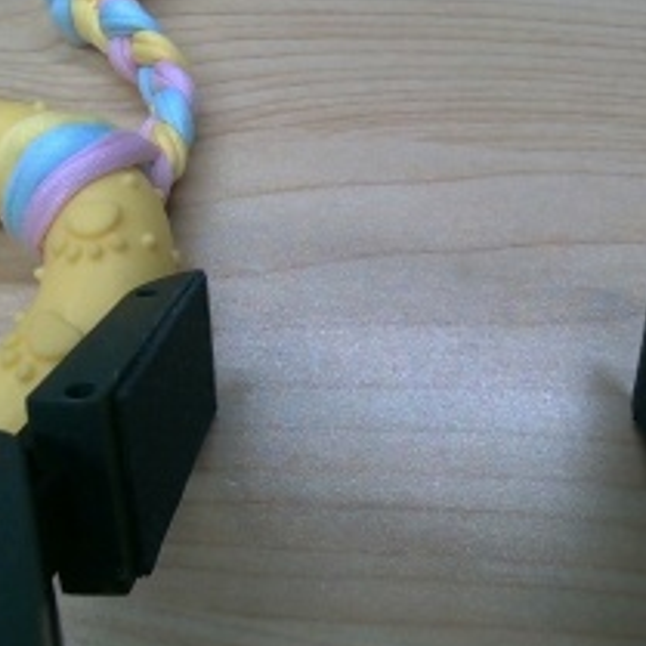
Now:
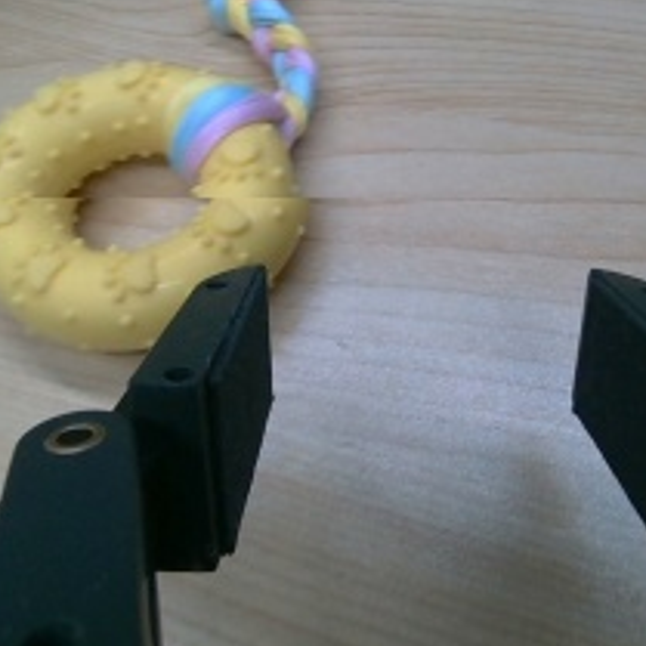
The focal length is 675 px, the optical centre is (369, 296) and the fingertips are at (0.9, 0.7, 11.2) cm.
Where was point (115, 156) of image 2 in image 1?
out of view
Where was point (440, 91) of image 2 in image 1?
[352, 106]
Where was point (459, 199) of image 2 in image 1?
[387, 246]
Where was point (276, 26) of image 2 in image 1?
[137, 35]
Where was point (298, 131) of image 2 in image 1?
[175, 172]
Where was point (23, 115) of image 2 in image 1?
out of view
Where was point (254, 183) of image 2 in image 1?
[115, 260]
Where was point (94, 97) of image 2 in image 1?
out of view
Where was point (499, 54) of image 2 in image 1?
[419, 55]
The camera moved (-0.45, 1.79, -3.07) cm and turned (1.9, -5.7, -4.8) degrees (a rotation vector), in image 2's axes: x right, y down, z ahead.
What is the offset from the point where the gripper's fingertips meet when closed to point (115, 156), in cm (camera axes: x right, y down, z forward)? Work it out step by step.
Match in image 1: out of view, so can't triangulate
Depth by eye ≈ 15.3 cm
Right of the camera = (x − centre x) × depth ÷ focal length = (115 − 369) × 15.3 ÷ 675 = -5.8 cm
Down from the camera = (y − centre y) × depth ÷ focal length = (156 − 296) × 15.3 ÷ 675 = -3.2 cm
From the fingertips = (right, down, depth) − fingertips = (-5.8, -3.2, 15.3) − (0.9, 0.7, 11.2) = (-6.7, -3.9, 4.1) cm
Would the fingertips close on that exact spot? no
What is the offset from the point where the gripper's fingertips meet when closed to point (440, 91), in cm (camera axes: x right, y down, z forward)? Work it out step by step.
Match in image 1: (352, 106)
Lens distortion: small
With the camera's turn undone = (352, 106) rotated by (-1.9, 5.7, 4.8) degrees = (434, 131)
Disparity in y = 131 − 91 = 40 px
Pixels from centre = 131 − 296 = -165 px
Depth = (focal length × move down − pixels from centre × move ahead) ÷ disparity = (675 × 1.79 − (-165) × (-3.07)) ÷ 40 = (1208.25 − 506.55) ÷ 40 = 701.7 ÷ 40 = 17.5 cm
Right of the camera = (x − centre x) × depth ÷ focal length = (440 − 369) × 17.5 ÷ 675 = 1.8 cm
Down from the camera = (y − centre y) × depth ÷ focal length = (91 − 296) × 17.5 ÷ 675 = -5.3 cm
From the fingertips = (right, down, depth) − fingertips = (1.8, -5.3, 17.5) − (0.9, 0.7, 11.2) = (0.9, -6.0, 6.3) cm
Would the fingertips close on that exact spot? no
